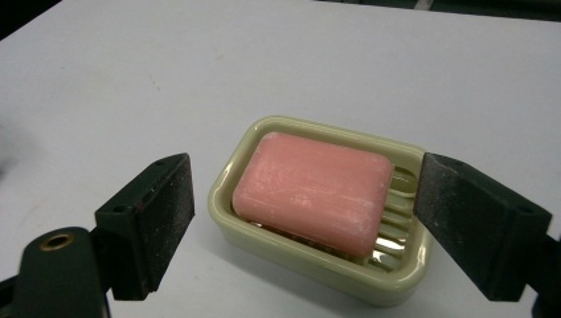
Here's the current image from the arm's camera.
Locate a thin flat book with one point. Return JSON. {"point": null}
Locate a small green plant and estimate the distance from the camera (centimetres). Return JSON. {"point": null, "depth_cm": null}
